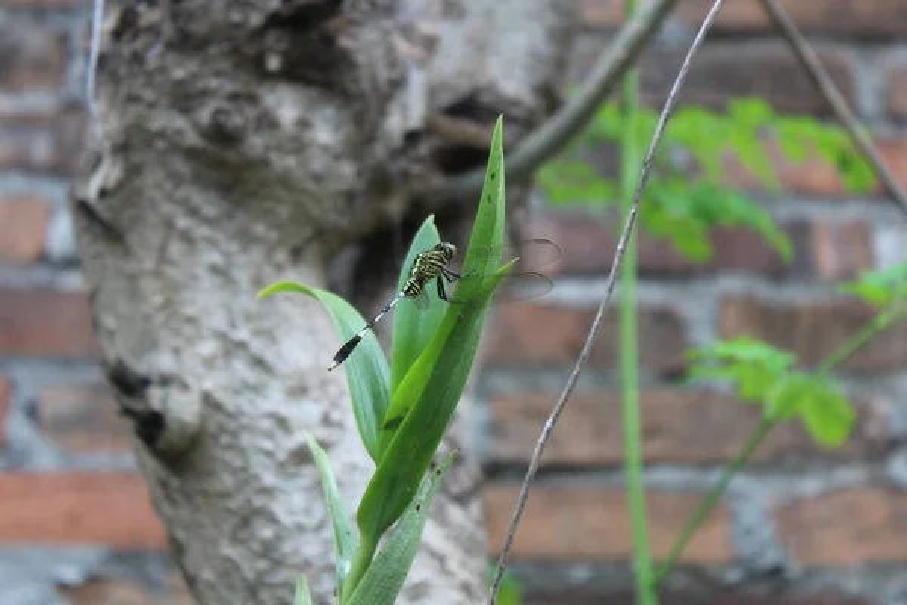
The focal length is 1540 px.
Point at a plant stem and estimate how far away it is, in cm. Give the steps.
Location: (712, 498)
Endpoints: (655, 586), (768, 419)
Size in pixels = sqrt((768 - 655)^2 + (586 - 419)^2) = 202 px
True size ≈ 8.7 cm
Distance = focal length * true size / size in pixels = 1540 * 8.7 / 202 = 66.3 cm
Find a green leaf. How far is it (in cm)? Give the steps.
Location: (439, 368)
Endpoints: (372, 540), (499, 120)
Size in pixels = sqrt((499 - 372)^2 + (540 - 120)^2) = 439 px
True size ≈ 11.5 cm
Distance = focal length * true size / size in pixels = 1540 * 11.5 / 439 = 40.3 cm
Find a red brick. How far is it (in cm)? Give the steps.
Location: (665, 431)
Endpoints: (493, 425), (886, 434)
Size in pixels = sqrt((886 - 493)^2 + (434 - 425)^2) = 393 px
True size ≈ 21.4 cm
Distance = focal length * true size / size in pixels = 1540 * 21.4 / 393 = 83.9 cm
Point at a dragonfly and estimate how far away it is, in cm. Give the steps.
Location: (446, 276)
Endpoints: (331, 360), (558, 248)
Size in pixels = sqrt((558 - 331)^2 + (360 - 248)^2) = 253 px
True size ≈ 8.1 cm
Distance = focal length * true size / size in pixels = 1540 * 8.1 / 253 = 49.3 cm
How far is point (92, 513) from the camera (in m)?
0.83
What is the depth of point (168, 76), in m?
0.56
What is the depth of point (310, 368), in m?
0.56
